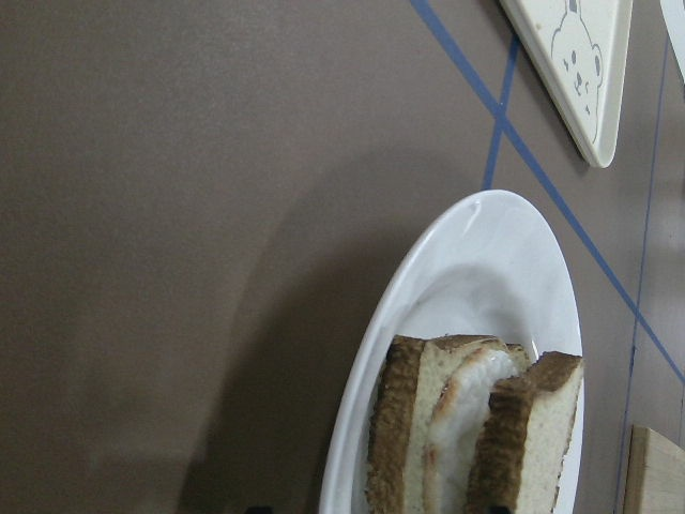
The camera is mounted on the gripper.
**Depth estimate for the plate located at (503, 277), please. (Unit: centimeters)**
25.1 centimeters

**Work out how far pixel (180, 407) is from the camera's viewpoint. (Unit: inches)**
5.6 inches

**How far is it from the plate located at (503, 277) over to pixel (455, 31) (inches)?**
5.0 inches

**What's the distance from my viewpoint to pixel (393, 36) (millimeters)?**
214 millimeters

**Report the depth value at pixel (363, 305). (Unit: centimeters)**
20.3 centimeters

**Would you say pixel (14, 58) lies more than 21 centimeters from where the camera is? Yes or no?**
No

